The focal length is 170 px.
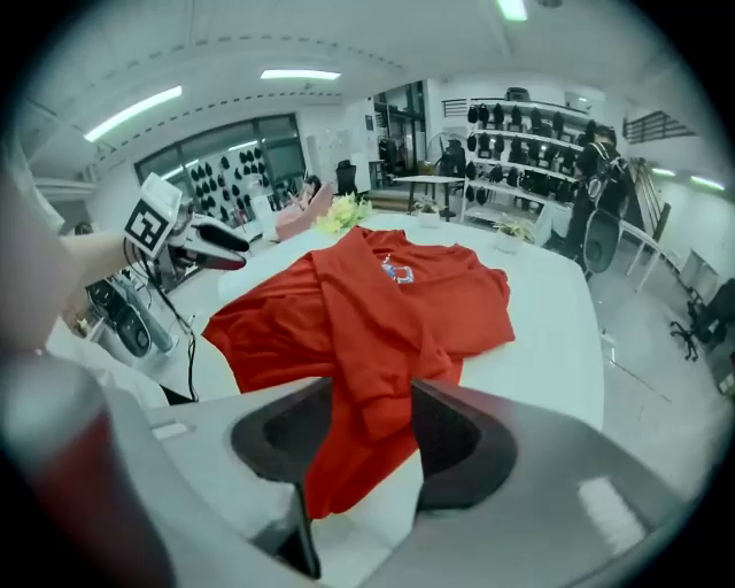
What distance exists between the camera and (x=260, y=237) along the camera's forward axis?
327.2 cm

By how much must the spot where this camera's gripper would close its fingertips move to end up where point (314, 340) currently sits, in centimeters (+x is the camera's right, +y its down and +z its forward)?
(-5.5, 0.0, 8.9)

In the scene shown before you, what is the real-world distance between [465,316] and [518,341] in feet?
0.273

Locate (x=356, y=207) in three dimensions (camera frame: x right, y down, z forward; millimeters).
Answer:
(-35, -292, 543)

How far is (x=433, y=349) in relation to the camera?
6.36 inches

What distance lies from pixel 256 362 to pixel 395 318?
0.591 ft

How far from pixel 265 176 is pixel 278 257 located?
415.3 cm

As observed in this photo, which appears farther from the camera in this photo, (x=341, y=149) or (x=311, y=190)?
(x=341, y=149)

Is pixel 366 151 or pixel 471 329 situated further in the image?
pixel 366 151

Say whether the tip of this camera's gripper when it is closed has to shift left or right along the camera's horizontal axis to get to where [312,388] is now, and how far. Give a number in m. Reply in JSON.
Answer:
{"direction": "left", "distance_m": 0.022}

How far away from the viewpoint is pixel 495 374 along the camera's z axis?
15.5 cm

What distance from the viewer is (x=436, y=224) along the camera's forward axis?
1.502 feet

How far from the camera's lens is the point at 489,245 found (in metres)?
0.361

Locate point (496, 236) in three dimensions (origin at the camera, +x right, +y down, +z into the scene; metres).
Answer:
(0.296, -0.134, 0.332)

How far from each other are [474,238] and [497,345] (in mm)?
335

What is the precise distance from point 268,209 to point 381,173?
141.41 inches

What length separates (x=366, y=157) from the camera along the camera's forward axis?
12.517 ft

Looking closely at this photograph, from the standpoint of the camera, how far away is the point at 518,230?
278 mm

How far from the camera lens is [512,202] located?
8.876ft

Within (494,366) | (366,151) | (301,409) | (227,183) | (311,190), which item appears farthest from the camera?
(366,151)

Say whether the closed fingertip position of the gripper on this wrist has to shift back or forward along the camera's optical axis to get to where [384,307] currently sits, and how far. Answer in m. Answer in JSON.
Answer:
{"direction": "forward", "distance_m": 0.103}

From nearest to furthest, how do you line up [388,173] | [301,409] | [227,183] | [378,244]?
[301,409] < [378,244] < [227,183] < [388,173]

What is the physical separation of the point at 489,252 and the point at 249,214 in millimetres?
4402

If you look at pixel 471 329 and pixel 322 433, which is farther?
pixel 471 329

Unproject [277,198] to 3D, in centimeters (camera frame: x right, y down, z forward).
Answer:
(-208.2, -225.2, 348.2)

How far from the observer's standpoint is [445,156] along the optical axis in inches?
90.25

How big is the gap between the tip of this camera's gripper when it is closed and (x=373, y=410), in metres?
0.056
